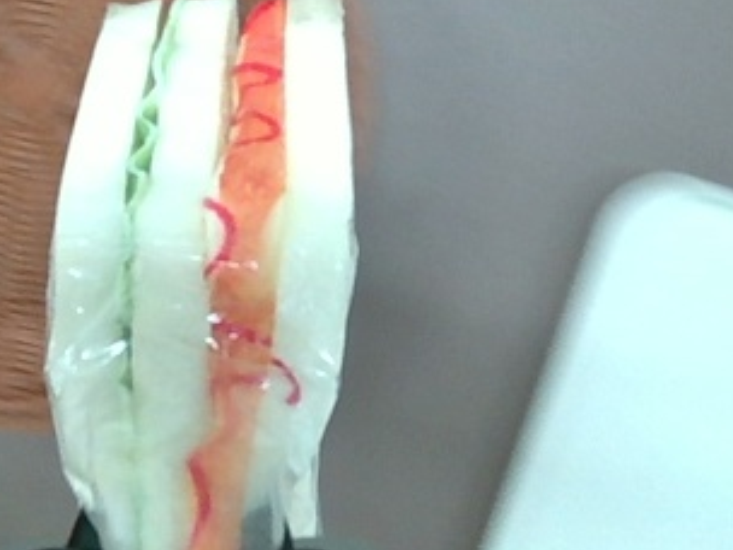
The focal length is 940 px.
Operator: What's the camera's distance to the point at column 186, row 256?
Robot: 137 mm
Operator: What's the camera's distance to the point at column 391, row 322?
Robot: 452 mm
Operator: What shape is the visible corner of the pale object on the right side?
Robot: Rounded
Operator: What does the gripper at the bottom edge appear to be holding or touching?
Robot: A wrapped sandwich
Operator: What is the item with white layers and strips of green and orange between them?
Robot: A sandwich
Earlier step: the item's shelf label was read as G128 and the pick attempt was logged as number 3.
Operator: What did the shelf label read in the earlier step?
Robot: The shelf label read G128.
